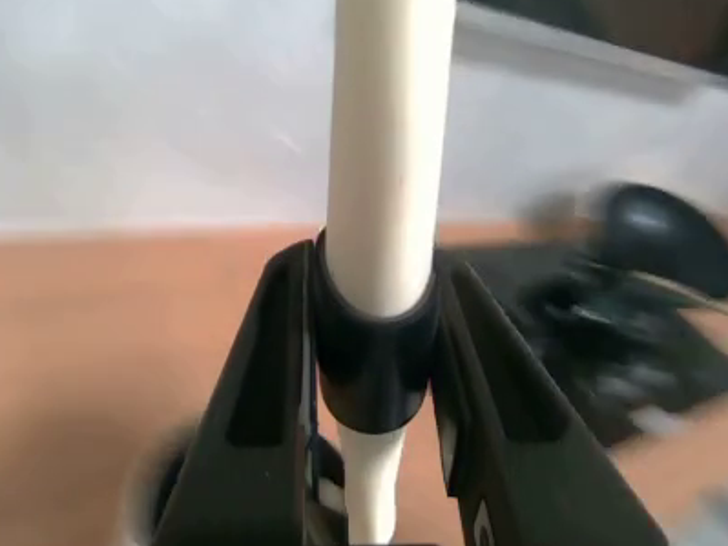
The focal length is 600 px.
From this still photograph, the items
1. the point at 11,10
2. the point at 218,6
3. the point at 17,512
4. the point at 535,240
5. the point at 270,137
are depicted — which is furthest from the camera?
the point at 535,240

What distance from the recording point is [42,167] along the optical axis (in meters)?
0.653

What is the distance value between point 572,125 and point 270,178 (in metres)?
0.608

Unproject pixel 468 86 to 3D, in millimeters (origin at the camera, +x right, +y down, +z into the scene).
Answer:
(156, -282, 929)

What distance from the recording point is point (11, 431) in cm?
49.9

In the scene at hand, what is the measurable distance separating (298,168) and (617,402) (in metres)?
0.597

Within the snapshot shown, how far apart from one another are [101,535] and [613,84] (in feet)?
3.513

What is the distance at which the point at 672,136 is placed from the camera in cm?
130.9

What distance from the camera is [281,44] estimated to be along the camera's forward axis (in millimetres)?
711

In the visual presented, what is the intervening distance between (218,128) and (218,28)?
12.7 centimetres

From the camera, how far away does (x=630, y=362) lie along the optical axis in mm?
954

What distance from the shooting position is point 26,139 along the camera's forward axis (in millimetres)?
621

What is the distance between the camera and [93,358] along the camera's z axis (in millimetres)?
592

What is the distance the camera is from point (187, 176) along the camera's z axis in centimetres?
76.5

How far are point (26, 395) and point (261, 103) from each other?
43.4 centimetres

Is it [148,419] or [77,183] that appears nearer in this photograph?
[148,419]

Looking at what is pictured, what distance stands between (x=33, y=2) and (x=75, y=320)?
31.3 centimetres

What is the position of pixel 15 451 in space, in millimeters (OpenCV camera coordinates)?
(-301, 154, 488)

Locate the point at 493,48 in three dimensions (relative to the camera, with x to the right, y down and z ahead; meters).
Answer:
(0.187, -0.329, 0.899)

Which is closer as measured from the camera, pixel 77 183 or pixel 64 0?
pixel 64 0

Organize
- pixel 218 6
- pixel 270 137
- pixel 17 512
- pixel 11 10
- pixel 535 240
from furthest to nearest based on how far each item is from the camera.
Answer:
pixel 535 240 → pixel 270 137 → pixel 218 6 → pixel 11 10 → pixel 17 512

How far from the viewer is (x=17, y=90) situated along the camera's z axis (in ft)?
1.913

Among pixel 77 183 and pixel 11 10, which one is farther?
pixel 77 183
